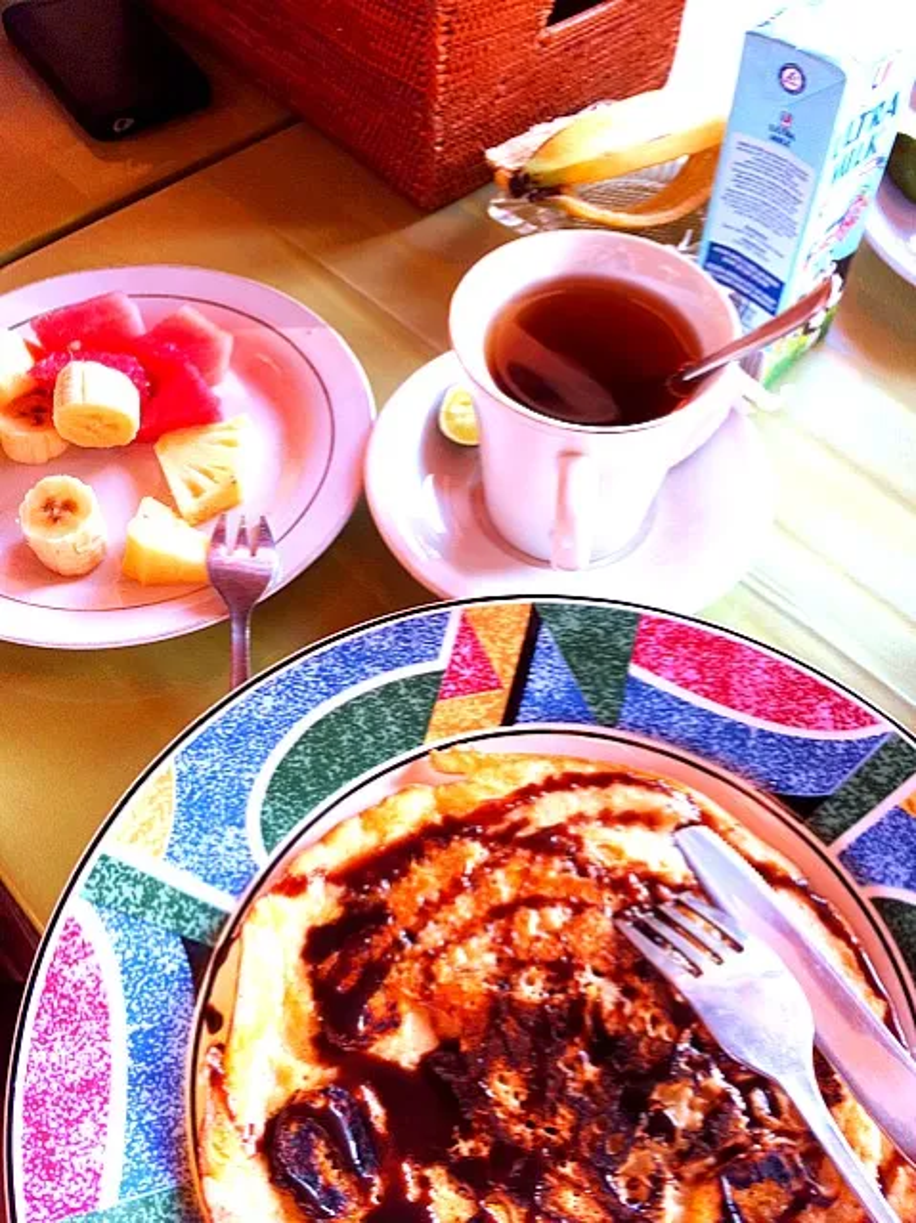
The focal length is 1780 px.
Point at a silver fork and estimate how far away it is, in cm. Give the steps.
Pixel: (241, 583)
Edges: (236, 686), (243, 516)
Span in pixels = √((243 - 236)² + (686 - 516)²) = 170 px
Real span ≈ 6.0 cm
Distance from the camera = focal length × real span / span in pixels = 1780 × 6.0 / 170 = 62.8 cm
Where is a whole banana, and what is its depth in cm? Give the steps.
Pixel: (614, 144)
Edges: (511, 176), (721, 117)
Span in pixels = √((721 - 511)² + (176 - 117)²) = 218 px
Real span ≈ 9.4 cm
Distance from the camera = focal length × real span / span in pixels = 1780 × 9.4 / 218 = 76.8 cm
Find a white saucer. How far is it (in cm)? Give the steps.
Pixel: (484, 564)
Edges: (366, 488), (760, 541)
Span in pixels = √((760 - 366)² + (541 - 488)²) = 398 px
Real span ≈ 14.6 cm
Distance from the camera = focal length × real span / span in pixels = 1780 × 14.6 / 398 = 65.3 cm
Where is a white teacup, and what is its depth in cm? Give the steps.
Pixel: (568, 459)
Edges: (565, 566), (607, 234)
Span in pixels = √((607 - 565)² + (566 - 234)²) = 335 px
Real span ≈ 11.8 cm
Distance from the camera = focal length × real span / span in pixels = 1780 × 11.8 / 335 = 62.7 cm
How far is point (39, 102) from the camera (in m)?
0.852
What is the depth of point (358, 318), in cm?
75.6
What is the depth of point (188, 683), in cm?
63.6
